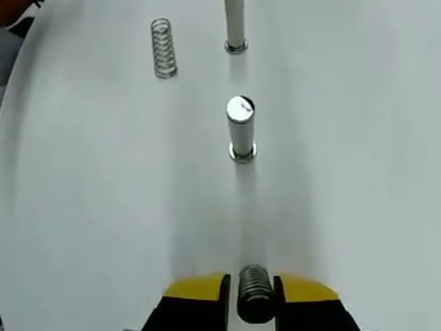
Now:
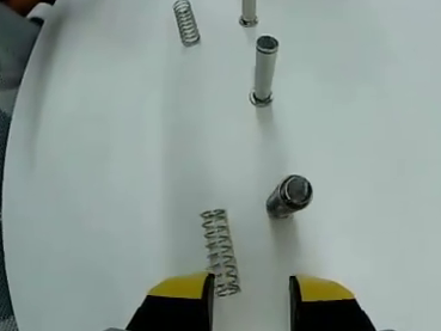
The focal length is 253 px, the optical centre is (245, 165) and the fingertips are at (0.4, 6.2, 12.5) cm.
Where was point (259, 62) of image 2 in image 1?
[235, 129]
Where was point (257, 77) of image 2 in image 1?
[235, 137]
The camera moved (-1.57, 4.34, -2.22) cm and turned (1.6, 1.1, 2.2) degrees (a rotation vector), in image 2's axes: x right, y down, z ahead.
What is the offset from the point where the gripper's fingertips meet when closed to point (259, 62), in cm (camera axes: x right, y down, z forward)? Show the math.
Match in image 1: (235, 129)
Lens distortion: small
Without the rotation = (235, 129) rotated by (-1.6, -1.1, -2.2) degrees = (229, 137)
Parallax in y = 137 − 62 = 75 px
Pixels from centre = 137 − 165 = -28 px
Depth = (focal length × move down − pixels from centre × move ahead) ÷ parallax = (253 × 4.34 − (-28) × (-2.22)) ÷ 75 = (1098.02 − 62.16) ÷ 75 = 1035.86 ÷ 75 = 13.8 cm
Right of the camera ≈ 0.8 cm
Down from the camera ≈ -6.0 cm
From the fingertips = (right, down, depth) − fingertips = (0.8, -6.0, 13.8) − (0.4, 6.2, 12.5) = (0.4, -12.2, 1.3) cm
Is that point where the fingertips would close? no
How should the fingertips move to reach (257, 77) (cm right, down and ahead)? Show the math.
Match in image 1: (235, 137)
Lens distortion: small
Without the rotation = (235, 137) rotated by (-1.6, -1.1, -2.2) degrees = (229, 145)
Parallax in y = 145 − 77 = 68 px
Pixels from centre = 145 − 165 = -20 px
Depth = (focal length × move down − pixels from centre × move ahead) ÷ parallax = (253 × 4.34 − (-20) × (-2.22)) ÷ 68 = (1098.02 − 44.4) ÷ 68 = 1053.62 ÷ 68 = 15.5 cm
Right of the camera ≈ 0.7 cm
Down from the camera ≈ -5.7 cm
From the fingertips = (right, down, depth) − fingertips = (0.7, -5.7, 15.5) − (0.4, 6.2, 12.5) = (0.3, -11.9, 3.0) cm
Is that point where the fingertips would close? no
